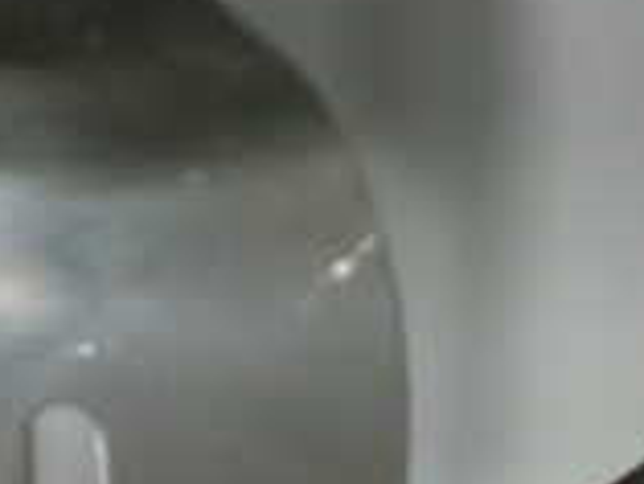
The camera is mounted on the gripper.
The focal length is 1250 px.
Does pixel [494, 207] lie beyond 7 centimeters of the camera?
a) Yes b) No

a

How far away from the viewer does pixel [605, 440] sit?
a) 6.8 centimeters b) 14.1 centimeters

b

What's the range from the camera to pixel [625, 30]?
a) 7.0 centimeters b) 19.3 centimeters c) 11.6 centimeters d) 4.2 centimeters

c

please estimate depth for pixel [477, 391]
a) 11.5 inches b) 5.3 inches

b

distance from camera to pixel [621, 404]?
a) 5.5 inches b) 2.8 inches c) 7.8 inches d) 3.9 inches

a

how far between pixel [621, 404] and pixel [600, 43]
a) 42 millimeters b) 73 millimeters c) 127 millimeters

a

